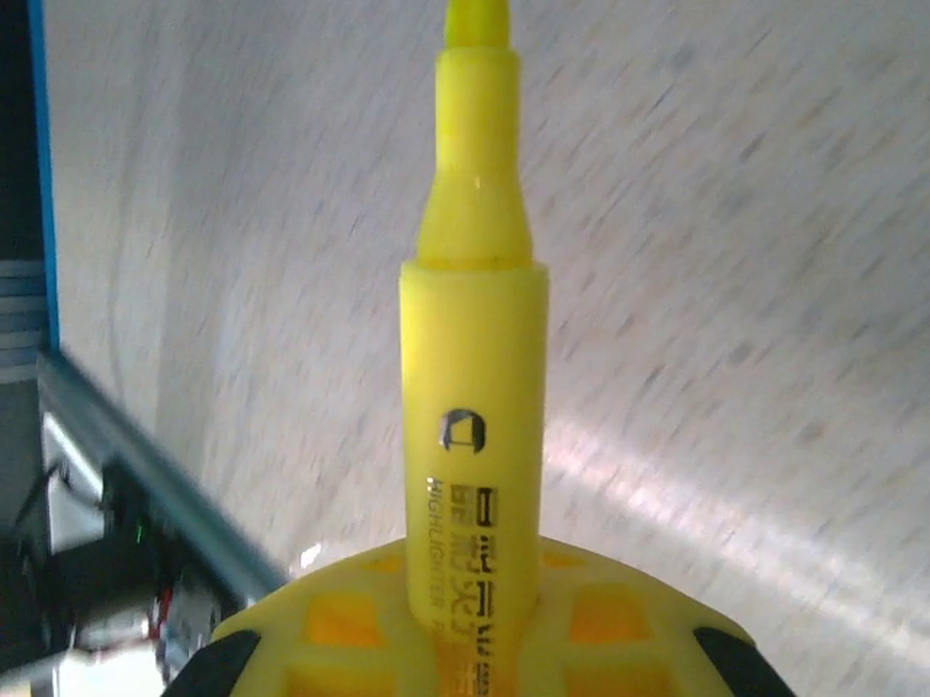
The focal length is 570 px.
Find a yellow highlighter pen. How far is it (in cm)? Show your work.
Position in the image: (472, 286)
Endpoints: (401, 348), (544, 348)
Size in the image = 544 - 401 = 143 px
Real size ≈ 1.5 cm
Depth = focal length × real size / size in the image = 570 × 1.5 / 143 = 6.0 cm
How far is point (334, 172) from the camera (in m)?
0.234
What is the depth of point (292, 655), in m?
0.058
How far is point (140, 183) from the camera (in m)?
0.365
